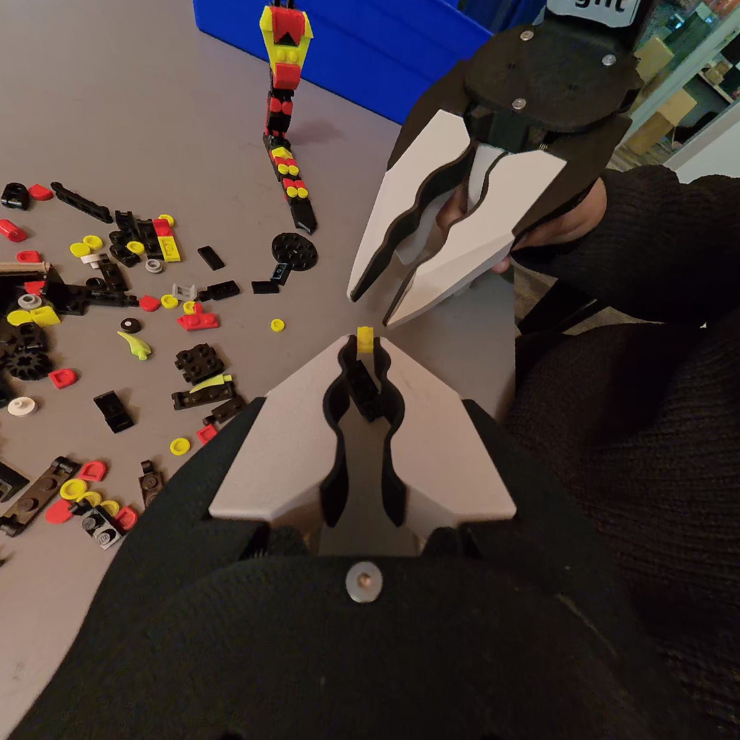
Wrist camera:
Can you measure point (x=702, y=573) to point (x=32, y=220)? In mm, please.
360mm.
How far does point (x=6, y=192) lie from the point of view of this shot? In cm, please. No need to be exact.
16cm.
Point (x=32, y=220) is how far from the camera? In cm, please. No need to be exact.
16cm.
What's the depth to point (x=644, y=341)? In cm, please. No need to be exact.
23cm.
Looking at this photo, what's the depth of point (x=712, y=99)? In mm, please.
3588mm.
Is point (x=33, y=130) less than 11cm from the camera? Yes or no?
No.
